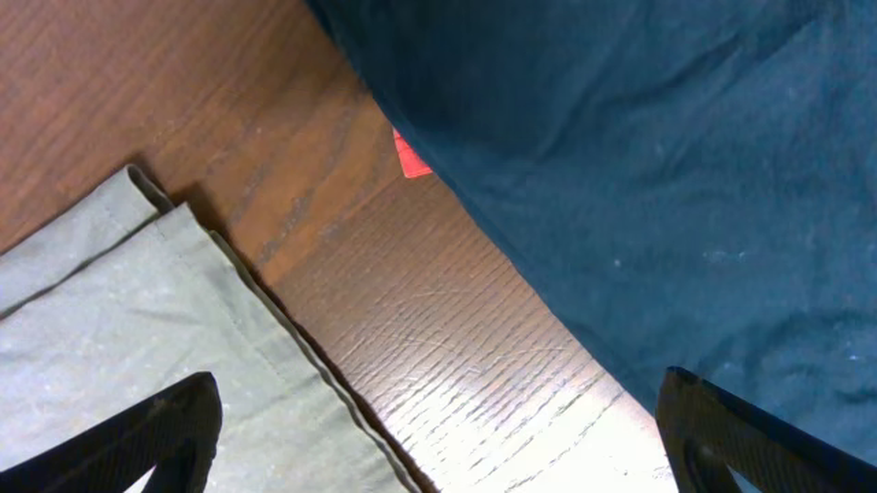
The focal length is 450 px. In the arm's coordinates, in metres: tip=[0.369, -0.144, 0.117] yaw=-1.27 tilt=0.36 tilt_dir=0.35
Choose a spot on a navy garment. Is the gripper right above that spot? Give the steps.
Navy garment: at (644, 130)
Where the gripper would land: (439, 297)
Error right in the picture ≈ 0.093 m
Error up in the picture ≈ 0.080 m
Picture right, in the arm's axes = (cos(yaw), sin(yaw)) = (cos(-1.27), sin(-1.27)) = (0.296, -0.955)
Picture up, in the arm's axes = (-sin(yaw), cos(yaw)) = (0.955, 0.296)
Move = error right × picture right + error up × picture up = 0.093 × (0.296, -0.955) + 0.080 × (0.955, 0.296) = (0.104, -0.065) m
New position = tip + move = (0.369, -0.144) + (0.104, -0.065) = (0.473, -0.209) m
Length of the move = √(0.104² + (-0.065)²) = 0.123 m
Lined up (within 0.02 m)? 0.123 ≥ 0.02, so no
